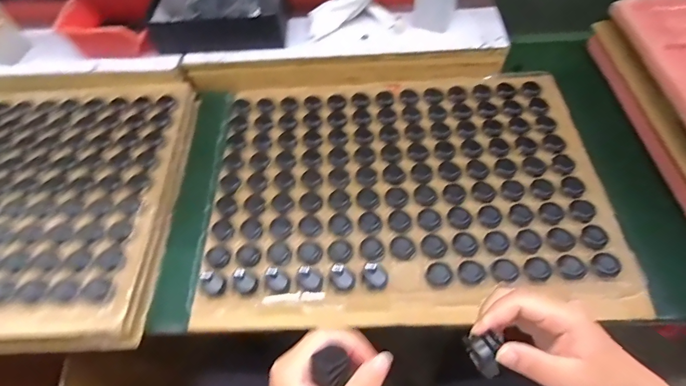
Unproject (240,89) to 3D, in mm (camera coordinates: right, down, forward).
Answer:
(-167, -169, 660)

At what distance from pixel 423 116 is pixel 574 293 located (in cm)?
30.5

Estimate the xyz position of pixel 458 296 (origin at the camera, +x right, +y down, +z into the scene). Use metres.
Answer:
(0.129, 0.115, 0.450)

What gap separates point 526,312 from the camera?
0.30m

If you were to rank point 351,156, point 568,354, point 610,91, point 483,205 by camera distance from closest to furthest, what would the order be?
point 568,354
point 483,205
point 351,156
point 610,91

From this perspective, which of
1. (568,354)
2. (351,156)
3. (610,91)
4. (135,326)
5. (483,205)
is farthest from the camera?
(610,91)

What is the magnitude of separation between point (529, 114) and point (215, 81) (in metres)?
0.49

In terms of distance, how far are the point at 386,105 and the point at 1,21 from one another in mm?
583

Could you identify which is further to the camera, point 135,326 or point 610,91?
point 610,91

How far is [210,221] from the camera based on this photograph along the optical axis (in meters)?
0.53

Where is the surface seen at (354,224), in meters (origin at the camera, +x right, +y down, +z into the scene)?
(0.015, 0.040, 0.506)

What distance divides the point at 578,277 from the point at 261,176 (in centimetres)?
40.9

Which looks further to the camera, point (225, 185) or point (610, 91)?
point (610, 91)

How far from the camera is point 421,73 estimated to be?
2.075 ft

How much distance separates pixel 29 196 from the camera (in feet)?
1.71

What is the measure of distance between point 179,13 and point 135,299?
48.6cm

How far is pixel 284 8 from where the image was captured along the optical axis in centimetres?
63.1

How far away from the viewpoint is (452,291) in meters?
0.45

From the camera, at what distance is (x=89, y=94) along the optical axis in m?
0.62

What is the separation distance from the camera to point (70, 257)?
1.527 ft

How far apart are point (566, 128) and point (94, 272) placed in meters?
0.63

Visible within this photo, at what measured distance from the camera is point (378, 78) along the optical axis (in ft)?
2.11
